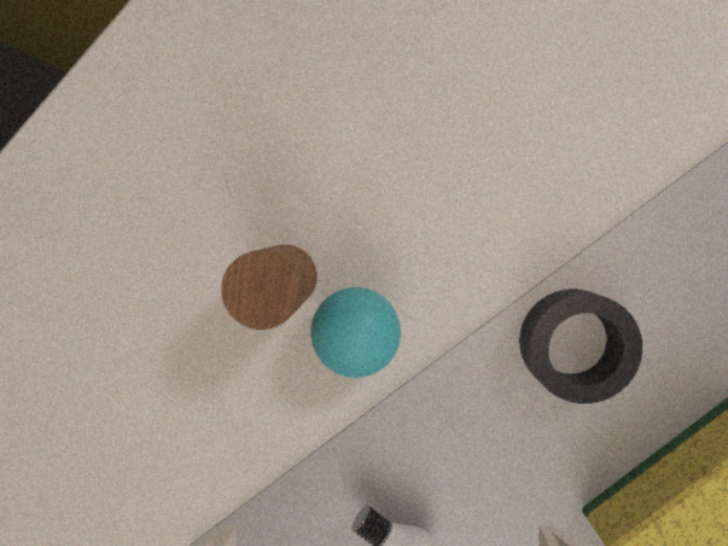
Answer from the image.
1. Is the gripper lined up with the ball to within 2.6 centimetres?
no
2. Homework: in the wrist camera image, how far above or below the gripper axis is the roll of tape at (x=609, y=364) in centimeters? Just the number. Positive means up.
+1.6
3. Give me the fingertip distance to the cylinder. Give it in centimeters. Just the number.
10.4
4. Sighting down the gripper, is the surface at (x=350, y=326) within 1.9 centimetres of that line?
no
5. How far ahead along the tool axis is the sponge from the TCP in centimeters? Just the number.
9.4
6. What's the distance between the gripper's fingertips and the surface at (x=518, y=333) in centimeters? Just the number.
14.3
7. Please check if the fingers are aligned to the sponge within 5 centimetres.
no
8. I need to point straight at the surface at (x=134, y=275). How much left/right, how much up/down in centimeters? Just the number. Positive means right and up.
-12.0, +5.4
